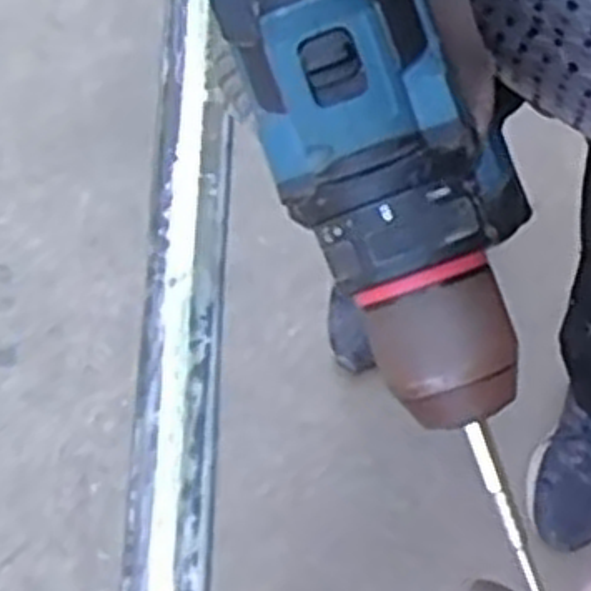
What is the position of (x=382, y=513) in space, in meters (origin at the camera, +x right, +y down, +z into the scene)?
(0.099, 0.245, 1.263)

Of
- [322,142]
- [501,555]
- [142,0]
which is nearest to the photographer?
[322,142]

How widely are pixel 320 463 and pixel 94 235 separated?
383 mm

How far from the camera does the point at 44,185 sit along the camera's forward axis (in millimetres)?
1318

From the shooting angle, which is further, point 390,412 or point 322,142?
point 390,412

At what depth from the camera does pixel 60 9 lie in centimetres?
136.4

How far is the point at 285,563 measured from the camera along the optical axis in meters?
1.23

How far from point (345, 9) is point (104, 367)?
105.4 centimetres

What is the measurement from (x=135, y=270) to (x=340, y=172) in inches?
41.51

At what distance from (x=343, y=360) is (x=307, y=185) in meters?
1.00

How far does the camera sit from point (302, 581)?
4.039ft

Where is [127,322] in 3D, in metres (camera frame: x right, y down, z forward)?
(-0.200, 0.030, 1.301)

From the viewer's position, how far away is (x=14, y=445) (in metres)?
1.27

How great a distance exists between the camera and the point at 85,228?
131.4cm

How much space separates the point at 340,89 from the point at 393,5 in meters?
0.03

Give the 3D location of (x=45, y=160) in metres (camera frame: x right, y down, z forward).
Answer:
(-0.307, -0.167, 1.325)

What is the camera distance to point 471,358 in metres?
0.29

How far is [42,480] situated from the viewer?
1.26 m

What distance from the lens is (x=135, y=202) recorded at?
52.63 inches

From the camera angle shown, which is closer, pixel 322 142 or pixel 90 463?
pixel 322 142

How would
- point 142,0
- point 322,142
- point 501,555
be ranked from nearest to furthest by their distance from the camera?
point 322,142 → point 501,555 → point 142,0

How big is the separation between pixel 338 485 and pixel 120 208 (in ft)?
1.38
